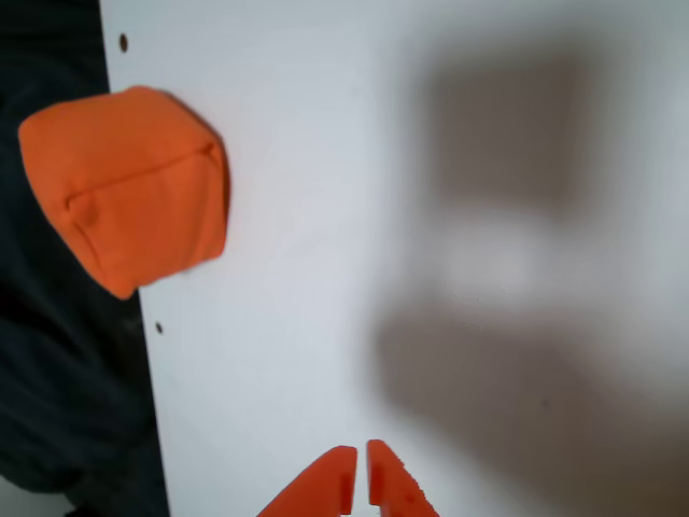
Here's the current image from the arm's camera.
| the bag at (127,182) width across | 65 mm |
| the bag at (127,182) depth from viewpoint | 125 mm |
